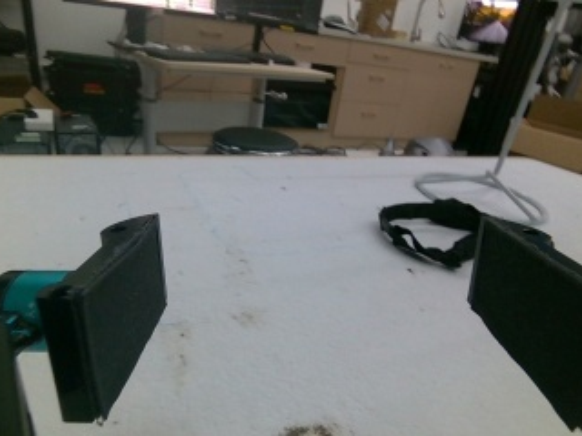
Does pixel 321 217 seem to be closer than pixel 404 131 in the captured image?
Yes

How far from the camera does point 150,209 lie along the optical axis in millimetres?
302

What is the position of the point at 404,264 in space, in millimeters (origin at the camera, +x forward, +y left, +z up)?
(282, -80, -33)

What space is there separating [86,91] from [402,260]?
8.131ft

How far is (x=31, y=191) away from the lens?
0.299 m

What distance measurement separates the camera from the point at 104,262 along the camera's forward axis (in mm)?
69

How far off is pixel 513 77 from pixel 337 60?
4.401 feet

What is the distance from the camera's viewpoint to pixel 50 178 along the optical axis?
0.325 m

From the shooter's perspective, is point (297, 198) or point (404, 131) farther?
point (404, 131)

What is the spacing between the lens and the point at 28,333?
6.7 centimetres

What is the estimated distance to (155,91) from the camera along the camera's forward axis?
5.484 feet

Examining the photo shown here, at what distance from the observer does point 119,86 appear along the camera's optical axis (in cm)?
229.3

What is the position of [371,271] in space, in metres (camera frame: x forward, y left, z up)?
(0.267, -0.054, -0.036)

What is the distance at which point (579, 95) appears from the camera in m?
3.372

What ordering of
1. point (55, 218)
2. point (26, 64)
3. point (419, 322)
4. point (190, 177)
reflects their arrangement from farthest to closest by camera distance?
point (26, 64) > point (190, 177) > point (55, 218) > point (419, 322)

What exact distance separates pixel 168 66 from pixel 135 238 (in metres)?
1.355

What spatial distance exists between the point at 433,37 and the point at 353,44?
1.144m
